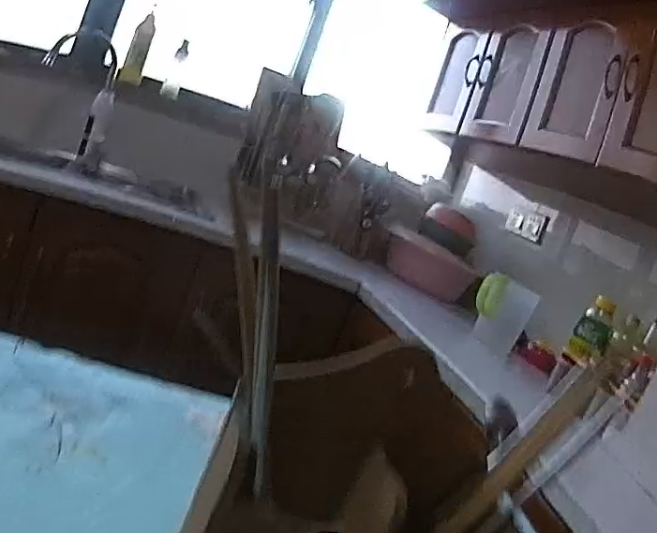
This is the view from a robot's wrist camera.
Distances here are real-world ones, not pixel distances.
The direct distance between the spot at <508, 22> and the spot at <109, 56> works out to 1.15 metres.
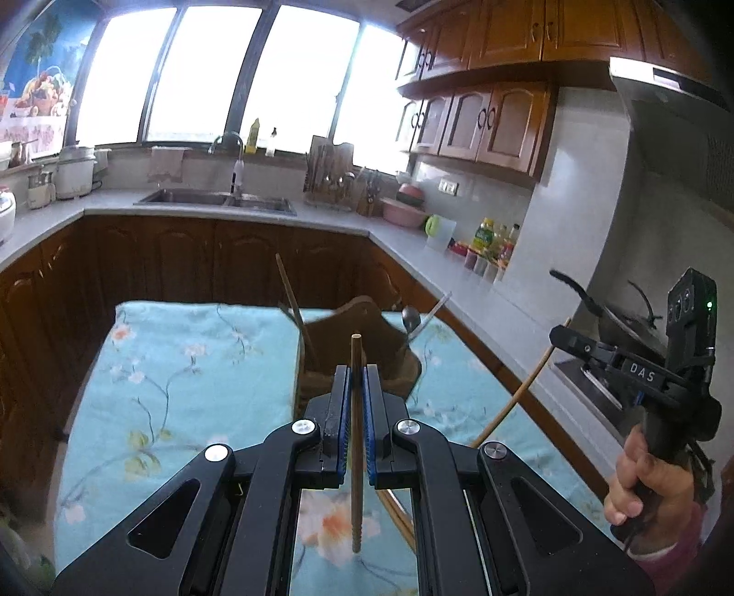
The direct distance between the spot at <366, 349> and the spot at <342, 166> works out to 1.40 metres.
